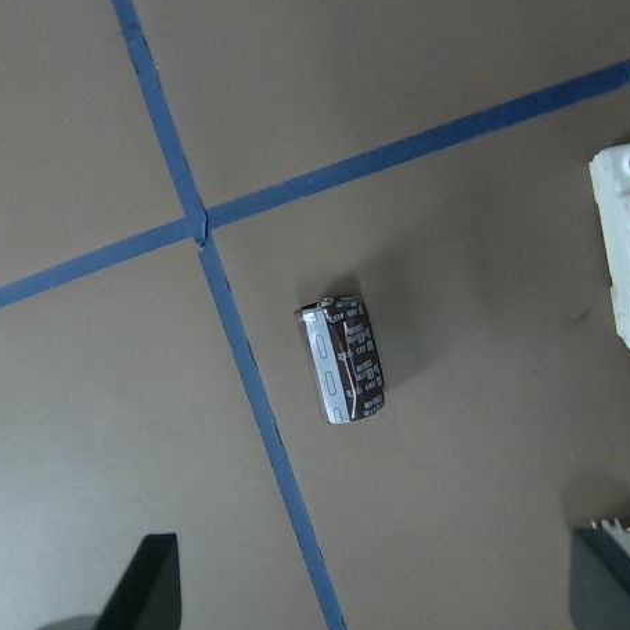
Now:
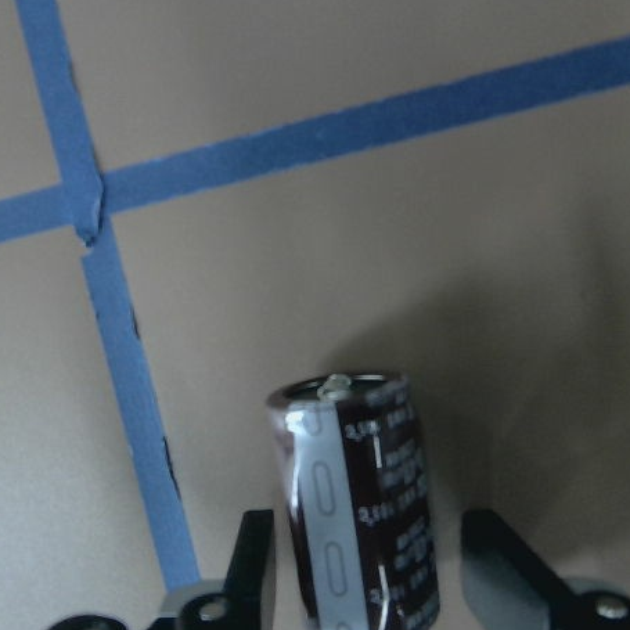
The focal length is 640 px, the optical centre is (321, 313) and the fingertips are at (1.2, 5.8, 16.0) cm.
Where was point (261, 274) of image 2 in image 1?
[287, 253]
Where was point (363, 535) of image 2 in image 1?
[340, 366]
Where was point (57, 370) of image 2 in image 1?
[190, 311]
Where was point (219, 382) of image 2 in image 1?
[272, 308]
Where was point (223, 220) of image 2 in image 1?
[266, 228]
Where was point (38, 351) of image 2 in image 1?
[179, 302]
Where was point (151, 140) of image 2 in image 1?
[227, 191]
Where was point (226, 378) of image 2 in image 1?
[275, 306]
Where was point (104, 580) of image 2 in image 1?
[221, 417]
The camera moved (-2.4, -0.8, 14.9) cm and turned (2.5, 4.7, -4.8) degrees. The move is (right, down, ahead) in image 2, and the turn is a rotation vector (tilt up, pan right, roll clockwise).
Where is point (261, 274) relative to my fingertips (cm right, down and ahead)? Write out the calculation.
In image 1: (287, 253)
Lens distortion: small, but the parallax is too slight for a reliable depth
Depth by eye ≈ 14.9 cm
Right of the camera = (x − centre x) × depth / focal length = (261 − 321) × 14.9 / 640 = -1.4 cm
Down from the camera = (y − centre y) × depth / focal length = (274 − 313) × 14.9 / 640 = -0.9 cm
From the fingertips = (right, down, depth) − fingertips = (-1.4, -0.9, 14.9) − (1.2, 5.8, 16.0) = (-2.6, -6.7, -1.1) cm
Between the fingers? no
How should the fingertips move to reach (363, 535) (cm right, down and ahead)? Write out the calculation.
In image 1: (340, 366)
Lens distortion: small
With the camera's turn undone = (340, 366) rotated by (-2.5, -4.7, 4.8) degrees = (282, 394)
Disparity in y = 394 − 535 = -141 px
Pixels from centre = 394 − 313 = 81 px
Depth = (focal length × move down − pixels from centre × move ahead) / disparity = (640 × (-0.8) − 81 × 14.9) / (-141) = (-512 − 1206.9) / (-141) = -1718.9 / (-141) = 12.2 cm
Right of the camera = (x − centre x) × depth / focal length = (363 − 321) × 12.2 / 640 = 0.8 cm
Down from the camera = (y − centre y) × depth / focal length = (535 − 313) × 12.2 / 640 = 4.2 cm
From the fingertips = (right, down, depth) − fingertips = (0.8, 4.2, 12.2) − (1.2, 5.8, 16.0) = (-0.4, -1.6, -3.8) cm
Between the fingers? no
